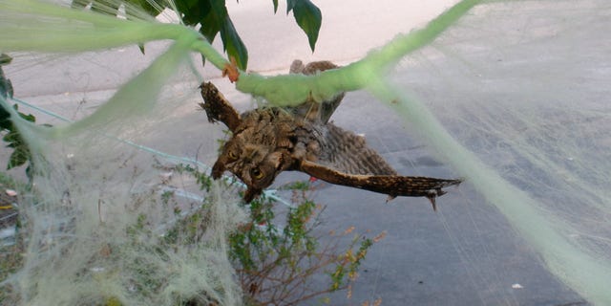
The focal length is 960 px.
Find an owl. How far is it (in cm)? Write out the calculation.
Position in the image: (305, 146)
Edges: (200, 104), (459, 183)
Size in the image = √((459 - 200)² + (183 - 104)²) = 271 px
Real size ≈ 23.8 cm
Depth = focal length · real size / size in the image = 960 · 23.8 / 271 = 84.3 cm
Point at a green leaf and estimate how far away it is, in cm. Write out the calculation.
Position in the image: (234, 44)
Edges: (224, 20), (245, 69)
Size in the image = √((245 - 224)² + (69 - 20)²) = 53 px
Real size ≈ 6.2 cm
Depth = focal length · real size / size in the image = 960 · 6.2 / 53 = 112.3 cm
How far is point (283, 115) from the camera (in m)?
0.85
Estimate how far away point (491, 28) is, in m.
0.73
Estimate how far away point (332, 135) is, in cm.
88.1
